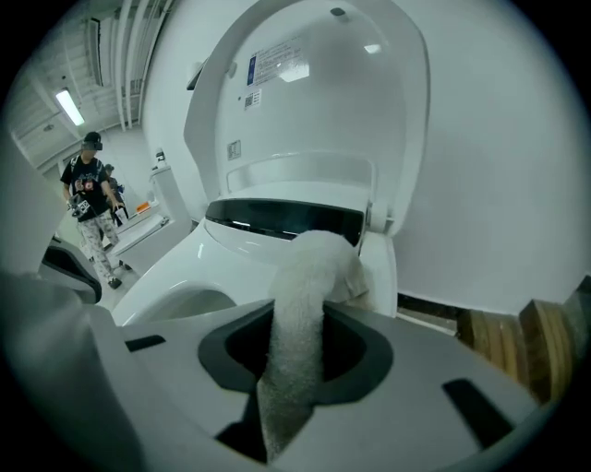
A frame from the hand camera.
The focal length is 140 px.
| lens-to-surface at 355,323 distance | 6.3 cm |
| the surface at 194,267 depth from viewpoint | 20.6 cm |
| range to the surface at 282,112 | 18.8 cm |
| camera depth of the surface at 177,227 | 73.0 cm |
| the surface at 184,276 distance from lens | 19.9 cm |
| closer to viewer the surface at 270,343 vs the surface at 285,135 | The surface at 270,343 |
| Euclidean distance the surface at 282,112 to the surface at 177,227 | 92.2 cm |
